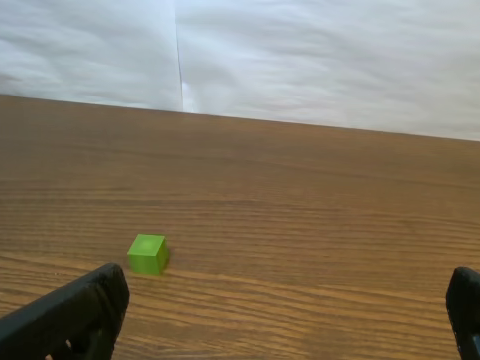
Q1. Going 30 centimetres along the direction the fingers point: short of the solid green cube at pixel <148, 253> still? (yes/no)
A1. no

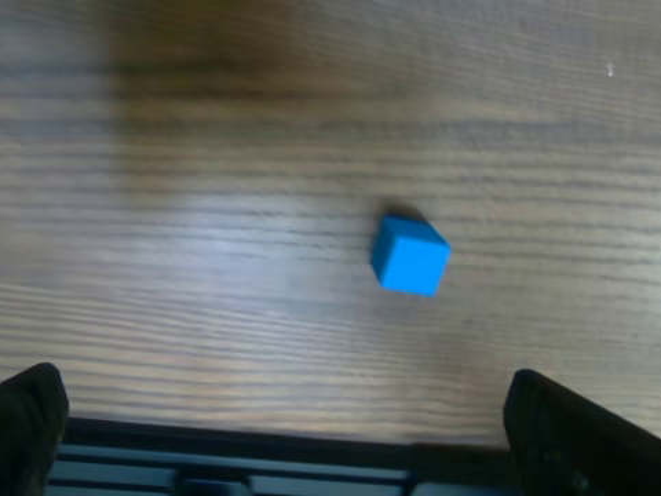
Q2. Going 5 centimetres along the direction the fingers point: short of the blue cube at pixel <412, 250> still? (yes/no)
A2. yes

